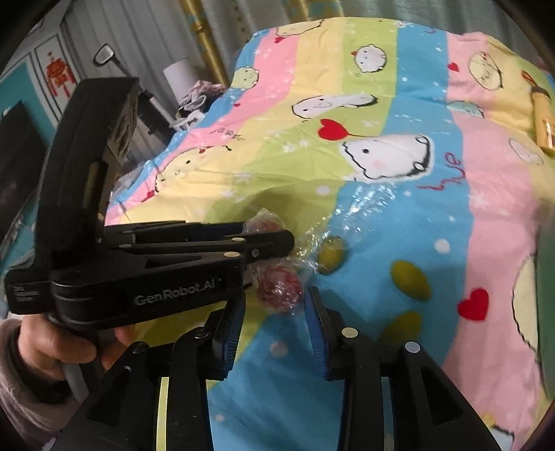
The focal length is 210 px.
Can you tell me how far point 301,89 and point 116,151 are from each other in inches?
19.13

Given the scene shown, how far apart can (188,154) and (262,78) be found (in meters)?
0.317

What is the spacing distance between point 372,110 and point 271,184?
0.228 meters

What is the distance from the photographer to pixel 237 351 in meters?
0.123

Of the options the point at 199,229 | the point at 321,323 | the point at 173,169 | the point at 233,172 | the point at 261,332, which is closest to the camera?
the point at 321,323

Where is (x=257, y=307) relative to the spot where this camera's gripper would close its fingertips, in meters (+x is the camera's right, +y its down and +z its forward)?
(-0.013, 0.012, 0.013)

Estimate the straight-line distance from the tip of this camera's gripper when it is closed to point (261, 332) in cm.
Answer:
2.7

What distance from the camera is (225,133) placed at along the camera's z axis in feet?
1.166

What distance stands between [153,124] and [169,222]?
129.8cm

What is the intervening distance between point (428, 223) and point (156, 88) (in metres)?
1.649

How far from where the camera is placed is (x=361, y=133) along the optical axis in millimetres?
253

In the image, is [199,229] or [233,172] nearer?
[199,229]

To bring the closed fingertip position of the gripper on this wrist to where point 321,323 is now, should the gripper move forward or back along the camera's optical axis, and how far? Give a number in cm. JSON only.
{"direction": "back", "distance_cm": 4.6}

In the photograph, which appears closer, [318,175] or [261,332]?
[261,332]

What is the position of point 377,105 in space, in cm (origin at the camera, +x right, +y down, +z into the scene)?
(17.3, -22.5, 28.4)

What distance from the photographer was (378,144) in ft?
0.652

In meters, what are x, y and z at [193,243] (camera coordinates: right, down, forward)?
(-0.041, 0.003, 0.102)

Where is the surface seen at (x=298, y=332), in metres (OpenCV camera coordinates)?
(0.014, 0.059, 0.123)

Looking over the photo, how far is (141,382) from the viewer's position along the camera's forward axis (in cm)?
4.7

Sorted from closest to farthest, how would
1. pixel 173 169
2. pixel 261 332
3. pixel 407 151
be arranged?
pixel 261 332 → pixel 407 151 → pixel 173 169

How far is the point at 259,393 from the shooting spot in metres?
0.102

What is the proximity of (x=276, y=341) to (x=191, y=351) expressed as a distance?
2.75 inches

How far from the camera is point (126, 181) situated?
778mm

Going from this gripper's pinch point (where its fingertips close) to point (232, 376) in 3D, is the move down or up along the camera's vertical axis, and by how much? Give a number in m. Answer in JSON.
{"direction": "down", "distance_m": 0.050}

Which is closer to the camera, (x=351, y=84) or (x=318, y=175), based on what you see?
(x=318, y=175)

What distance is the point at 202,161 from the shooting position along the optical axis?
1.042 ft

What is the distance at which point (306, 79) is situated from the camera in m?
0.413
